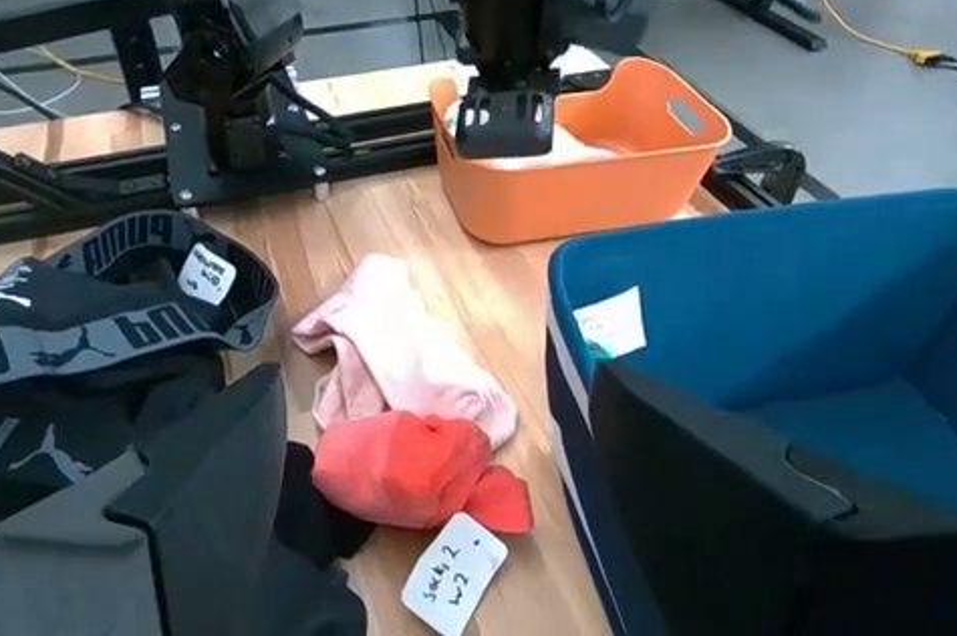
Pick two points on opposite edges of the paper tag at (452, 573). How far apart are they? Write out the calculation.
Real span ≈ 3.5 cm
Opposite edges: (422, 555), (483, 591)
Span in pixels = √((483 - 422)² + (591 - 555)²) = 71 px
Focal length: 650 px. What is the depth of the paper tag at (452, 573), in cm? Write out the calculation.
Depth = focal length × real span / span in pixels = 650 × 3.5 / 71 = 32.0 cm
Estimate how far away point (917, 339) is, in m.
0.38
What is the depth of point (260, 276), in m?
0.43
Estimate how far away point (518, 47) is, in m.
0.37
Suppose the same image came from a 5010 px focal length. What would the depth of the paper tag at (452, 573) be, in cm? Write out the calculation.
Depth = focal length × real span / span in pixels = 5010 × 3.5 / 71 = 247.0 cm
